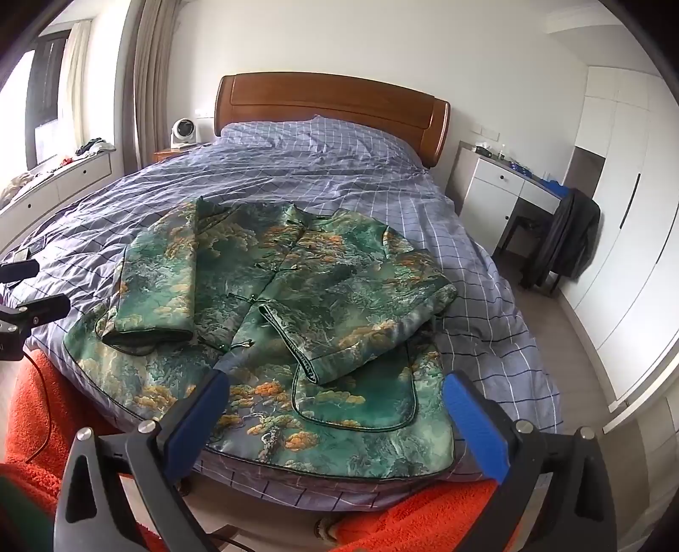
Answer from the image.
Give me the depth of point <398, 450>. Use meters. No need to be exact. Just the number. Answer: 0.23
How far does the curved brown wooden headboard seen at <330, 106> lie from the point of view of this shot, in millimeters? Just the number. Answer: 1645
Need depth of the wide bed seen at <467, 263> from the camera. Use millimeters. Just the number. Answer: 608
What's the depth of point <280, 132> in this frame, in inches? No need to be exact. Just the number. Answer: 60
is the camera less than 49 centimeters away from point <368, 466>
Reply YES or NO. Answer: YES
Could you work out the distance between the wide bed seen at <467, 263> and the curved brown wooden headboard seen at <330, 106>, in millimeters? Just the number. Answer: 1761
